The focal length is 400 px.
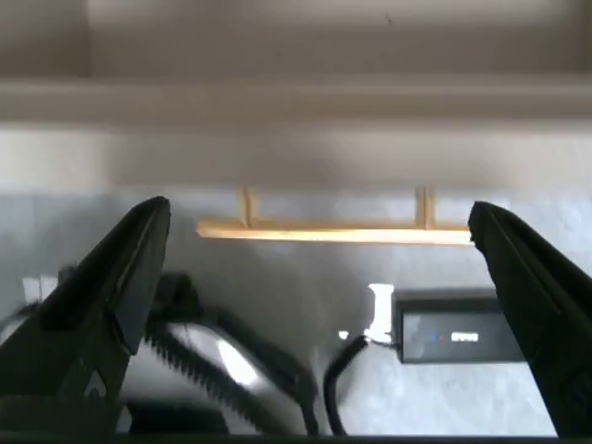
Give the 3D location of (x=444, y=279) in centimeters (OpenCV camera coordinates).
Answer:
(24.5, 9.5, 66.4)

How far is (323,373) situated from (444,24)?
59.4 cm

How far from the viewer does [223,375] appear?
44.1 cm

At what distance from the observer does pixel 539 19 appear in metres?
0.277

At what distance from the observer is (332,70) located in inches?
11.55

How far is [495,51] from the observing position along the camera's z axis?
0.283 metres

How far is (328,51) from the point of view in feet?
0.957

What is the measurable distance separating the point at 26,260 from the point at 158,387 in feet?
1.443

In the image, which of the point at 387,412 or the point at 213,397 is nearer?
the point at 213,397

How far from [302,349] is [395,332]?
161 millimetres

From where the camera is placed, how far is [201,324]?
438mm

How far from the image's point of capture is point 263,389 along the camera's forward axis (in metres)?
0.451

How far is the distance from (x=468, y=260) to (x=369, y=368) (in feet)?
0.817

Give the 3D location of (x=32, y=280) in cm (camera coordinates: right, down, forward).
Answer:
(-47.2, 10.5, 71.0)

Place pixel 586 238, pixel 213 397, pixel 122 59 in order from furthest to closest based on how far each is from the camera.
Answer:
1. pixel 586 238
2. pixel 213 397
3. pixel 122 59

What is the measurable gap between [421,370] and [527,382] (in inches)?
7.50

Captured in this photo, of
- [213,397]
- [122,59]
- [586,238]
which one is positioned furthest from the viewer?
[586,238]

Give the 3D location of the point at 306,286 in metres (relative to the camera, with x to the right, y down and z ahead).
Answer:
(0.017, 0.109, 0.676)

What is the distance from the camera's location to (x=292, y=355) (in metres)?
0.703

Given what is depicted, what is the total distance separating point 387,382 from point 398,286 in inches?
7.08

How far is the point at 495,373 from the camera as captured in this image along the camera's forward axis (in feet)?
2.287

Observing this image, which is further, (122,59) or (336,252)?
(336,252)

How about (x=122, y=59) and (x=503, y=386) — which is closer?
(x=122, y=59)
